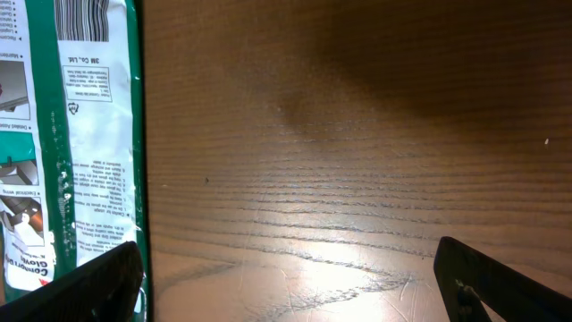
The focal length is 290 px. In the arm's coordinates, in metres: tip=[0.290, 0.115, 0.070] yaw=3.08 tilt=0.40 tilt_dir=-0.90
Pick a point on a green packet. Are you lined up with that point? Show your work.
Green packet: at (72, 169)
Where the gripper would land: (321, 201)
Gap right in the picture ≈ -0.176 m
Gap up in the picture ≈ 0.013 m
Picture right, in the arm's axes = (cos(yaw), sin(yaw)) = (cos(3.08), sin(3.08)) = (-0.998, 0.062)
Picture up, in the arm's axes = (-sin(yaw), cos(yaw)) = (-0.062, -0.998)
Move = gap right × picture right + gap up × picture up = -0.176 × (-0.998, 0.062) + 0.013 × (-0.062, -0.998) = (0.175, -0.024) m
Goal = tip + move = (0.290, 0.115) + (0.175, -0.024) = (0.465, 0.091) m
Length of the move = √(0.175² + (-0.024)²) = 0.177 m
Lined up (within 0.02 m)? 0.177 ≥ 0.02, so no
